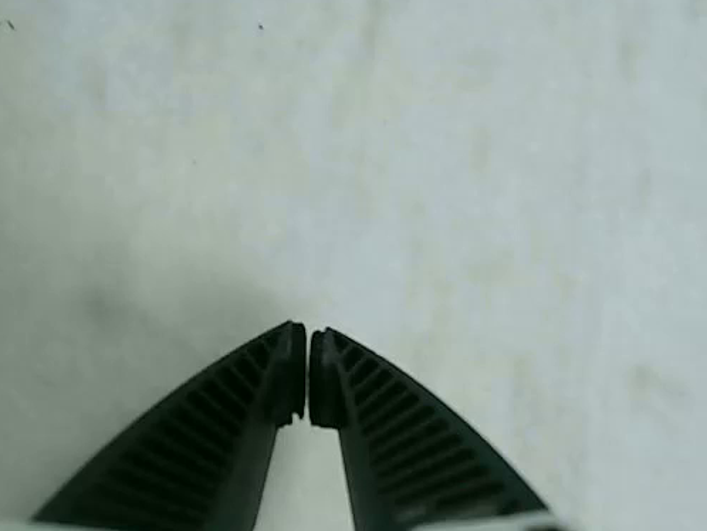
The photo places the spot at pixel x=340, y=287 at a depth of fifteen centimetres.
The spot at pixel x=190, y=102 lies at a distance from the spot at pixel x=673, y=401 of about thirteen centimetres.
The spot at pixel x=308, y=131 sits fifteen centimetres from the camera.
The estimated depth of the spot at pixel x=305, y=389 from the camera is thirteen centimetres.
By my estimate, the spot at pixel x=190, y=102 is fourteen centimetres from the camera.
From where the picture was taken, the spot at pixel x=673, y=401 is about fifteen centimetres away.
